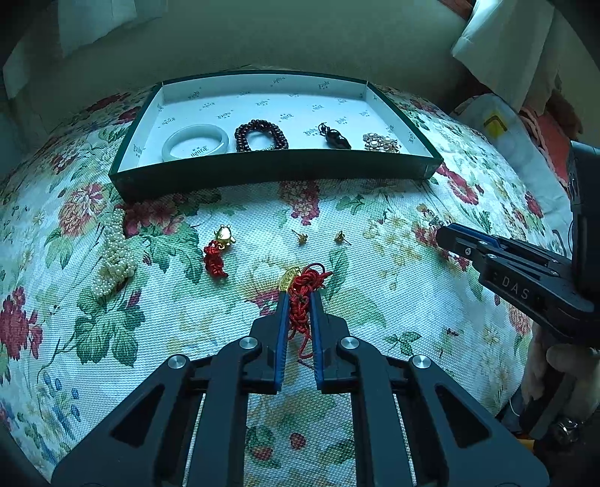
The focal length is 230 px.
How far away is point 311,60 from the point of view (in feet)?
1.444

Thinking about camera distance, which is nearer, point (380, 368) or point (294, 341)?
point (380, 368)

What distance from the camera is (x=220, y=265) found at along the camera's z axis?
0.462 ft

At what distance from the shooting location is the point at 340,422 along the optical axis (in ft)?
0.357

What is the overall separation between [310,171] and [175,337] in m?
0.166

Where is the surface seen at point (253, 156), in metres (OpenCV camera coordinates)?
(-0.035, -0.065, 0.162)

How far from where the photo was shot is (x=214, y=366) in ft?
0.203

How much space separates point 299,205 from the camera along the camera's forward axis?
188 mm

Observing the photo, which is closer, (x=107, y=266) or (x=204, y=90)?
(x=107, y=266)

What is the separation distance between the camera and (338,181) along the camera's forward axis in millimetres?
211

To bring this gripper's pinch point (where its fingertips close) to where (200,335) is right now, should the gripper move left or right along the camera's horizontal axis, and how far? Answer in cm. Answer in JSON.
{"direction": "left", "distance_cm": 6.1}

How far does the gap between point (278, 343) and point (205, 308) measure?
76mm

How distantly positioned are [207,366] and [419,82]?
836mm

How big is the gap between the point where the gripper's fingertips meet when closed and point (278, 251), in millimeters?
46

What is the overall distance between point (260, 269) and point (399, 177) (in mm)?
177

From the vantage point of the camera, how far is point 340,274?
6.36 inches

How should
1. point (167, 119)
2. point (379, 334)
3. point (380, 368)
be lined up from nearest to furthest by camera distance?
point (380, 368) → point (379, 334) → point (167, 119)

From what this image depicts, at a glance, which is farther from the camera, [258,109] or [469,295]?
[258,109]

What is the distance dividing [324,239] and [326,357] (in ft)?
0.368

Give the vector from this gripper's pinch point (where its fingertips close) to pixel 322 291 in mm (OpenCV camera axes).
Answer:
(15, -1, 22)

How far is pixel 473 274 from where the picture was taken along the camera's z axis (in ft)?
0.601

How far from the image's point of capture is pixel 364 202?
203mm

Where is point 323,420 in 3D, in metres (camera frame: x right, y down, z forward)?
(0.014, 0.108, 0.108)

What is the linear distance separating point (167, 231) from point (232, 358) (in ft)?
0.418

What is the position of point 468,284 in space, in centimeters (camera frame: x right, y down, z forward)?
(16.2, 4.1, 17.6)

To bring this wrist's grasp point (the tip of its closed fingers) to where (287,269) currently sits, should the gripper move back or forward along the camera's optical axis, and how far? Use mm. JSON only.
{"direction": "forward", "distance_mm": 26}

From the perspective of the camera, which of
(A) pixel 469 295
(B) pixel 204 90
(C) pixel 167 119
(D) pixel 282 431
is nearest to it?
(D) pixel 282 431
